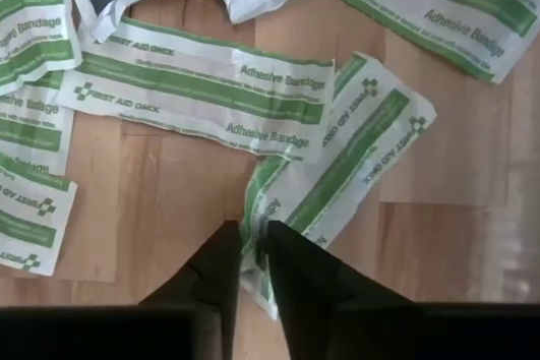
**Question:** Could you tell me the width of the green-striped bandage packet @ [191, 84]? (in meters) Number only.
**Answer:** 0.032

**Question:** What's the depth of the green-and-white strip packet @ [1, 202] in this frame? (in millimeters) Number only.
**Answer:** 110

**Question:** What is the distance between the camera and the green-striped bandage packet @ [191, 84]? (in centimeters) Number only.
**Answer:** 10.9

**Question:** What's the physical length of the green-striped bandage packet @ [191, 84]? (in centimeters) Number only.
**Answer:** 8.3

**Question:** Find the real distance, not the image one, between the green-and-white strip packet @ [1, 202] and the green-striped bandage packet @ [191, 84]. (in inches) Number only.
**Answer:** 3.0

